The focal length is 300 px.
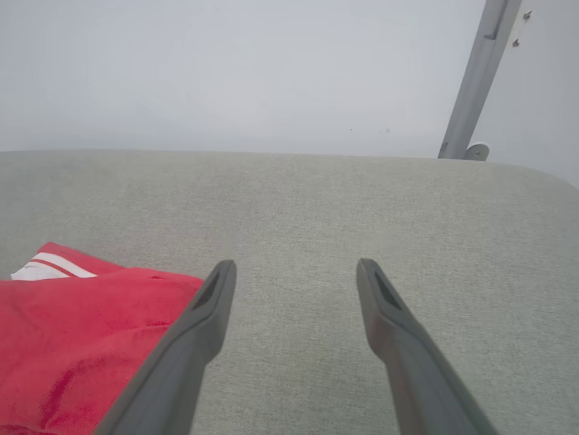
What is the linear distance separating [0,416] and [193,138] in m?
0.541

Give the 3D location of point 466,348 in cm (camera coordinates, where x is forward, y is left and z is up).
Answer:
(23.0, -13.9, -10.3)

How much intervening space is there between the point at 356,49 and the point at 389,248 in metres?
0.354

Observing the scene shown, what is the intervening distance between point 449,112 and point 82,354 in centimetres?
62.3

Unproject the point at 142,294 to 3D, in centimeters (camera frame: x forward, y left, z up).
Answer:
(23.7, 11.8, -6.2)

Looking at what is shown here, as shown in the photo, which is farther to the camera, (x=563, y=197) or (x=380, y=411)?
(x=563, y=197)

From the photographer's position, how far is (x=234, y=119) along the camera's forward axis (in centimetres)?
59.0

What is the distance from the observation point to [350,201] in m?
0.351

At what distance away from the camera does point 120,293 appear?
0.772ft

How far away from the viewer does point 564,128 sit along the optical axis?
60.3cm

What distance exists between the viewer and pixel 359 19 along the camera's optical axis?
1.469 feet

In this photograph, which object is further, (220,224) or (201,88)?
(201,88)

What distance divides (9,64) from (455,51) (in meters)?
0.817

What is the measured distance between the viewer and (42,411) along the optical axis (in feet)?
0.602

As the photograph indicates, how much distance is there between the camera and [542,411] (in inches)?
7.82

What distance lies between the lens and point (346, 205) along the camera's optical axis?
0.347 m

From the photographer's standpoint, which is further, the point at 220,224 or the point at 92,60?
the point at 92,60

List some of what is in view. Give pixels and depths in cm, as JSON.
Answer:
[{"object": "garment", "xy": [42, 338], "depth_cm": 20.8}]
